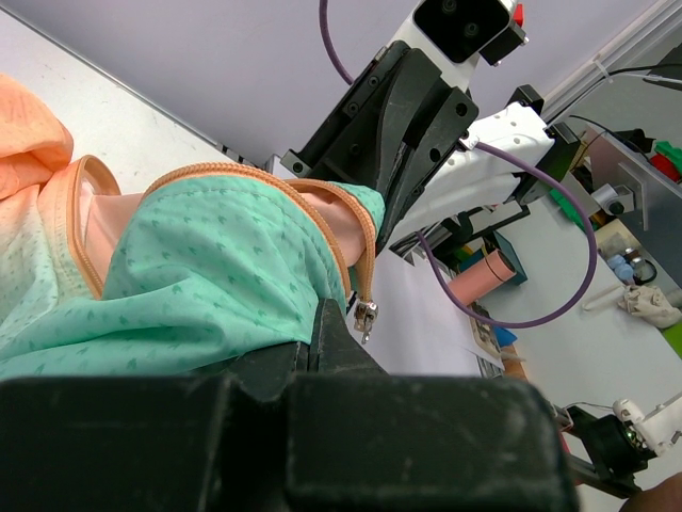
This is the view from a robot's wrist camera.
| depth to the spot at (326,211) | 173 mm |
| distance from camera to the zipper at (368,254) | 176 mm |
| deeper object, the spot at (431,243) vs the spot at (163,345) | The spot at (431,243) |
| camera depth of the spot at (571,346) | 2171 mm |
